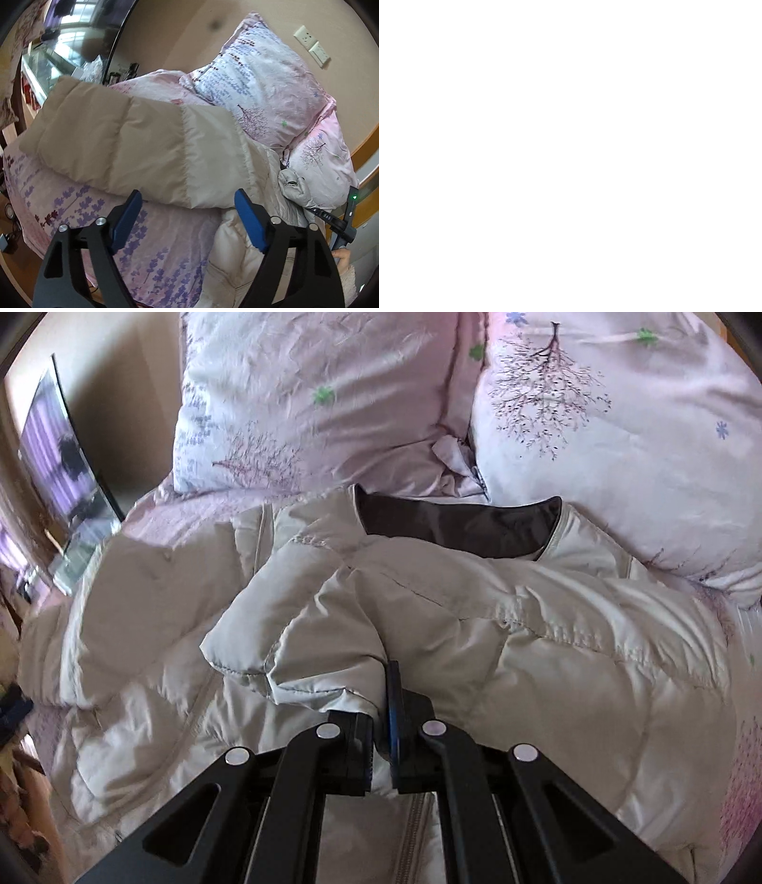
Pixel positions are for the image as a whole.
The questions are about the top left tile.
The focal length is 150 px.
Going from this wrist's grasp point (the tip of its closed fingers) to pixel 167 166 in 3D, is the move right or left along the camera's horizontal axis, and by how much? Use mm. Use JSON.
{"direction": "left", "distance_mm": 25}

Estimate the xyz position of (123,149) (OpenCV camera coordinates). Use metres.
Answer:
(-0.074, -0.005, 0.153)

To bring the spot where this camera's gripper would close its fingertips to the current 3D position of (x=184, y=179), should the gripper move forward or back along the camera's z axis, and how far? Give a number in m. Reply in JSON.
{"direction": "forward", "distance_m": 0.045}

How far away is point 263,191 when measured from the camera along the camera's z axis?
24.9 cm

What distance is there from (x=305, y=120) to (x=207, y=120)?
0.45 metres

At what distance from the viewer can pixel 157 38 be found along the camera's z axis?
484mm

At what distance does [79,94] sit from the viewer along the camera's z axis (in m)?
0.14

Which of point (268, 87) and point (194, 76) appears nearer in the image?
point (268, 87)

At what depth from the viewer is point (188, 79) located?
412 millimetres

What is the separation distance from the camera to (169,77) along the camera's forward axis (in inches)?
15.12

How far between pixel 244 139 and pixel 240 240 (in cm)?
15.6

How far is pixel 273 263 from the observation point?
0.04 m

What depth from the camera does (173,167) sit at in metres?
0.17

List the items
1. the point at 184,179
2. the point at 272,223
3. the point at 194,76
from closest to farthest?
the point at 272,223 < the point at 184,179 < the point at 194,76

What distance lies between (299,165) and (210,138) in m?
0.49

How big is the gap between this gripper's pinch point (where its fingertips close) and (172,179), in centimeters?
4.0

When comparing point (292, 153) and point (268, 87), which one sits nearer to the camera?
point (268, 87)

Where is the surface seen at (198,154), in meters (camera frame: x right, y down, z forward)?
(0.012, 0.000, 0.191)

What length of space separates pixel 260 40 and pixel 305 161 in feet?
1.59

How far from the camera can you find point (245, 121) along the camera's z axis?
1.387 ft

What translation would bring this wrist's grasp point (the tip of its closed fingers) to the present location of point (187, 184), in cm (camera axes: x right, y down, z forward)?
(-0.2, 0.2, 4.2)

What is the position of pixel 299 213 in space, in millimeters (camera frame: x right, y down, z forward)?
(338, 182, 320)

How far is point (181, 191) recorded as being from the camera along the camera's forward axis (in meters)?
0.17

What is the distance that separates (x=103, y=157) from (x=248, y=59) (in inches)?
18.71

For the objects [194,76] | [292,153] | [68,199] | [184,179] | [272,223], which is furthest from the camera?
[292,153]

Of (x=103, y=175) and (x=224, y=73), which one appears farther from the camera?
(x=224, y=73)

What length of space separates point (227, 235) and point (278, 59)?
1.689 feet
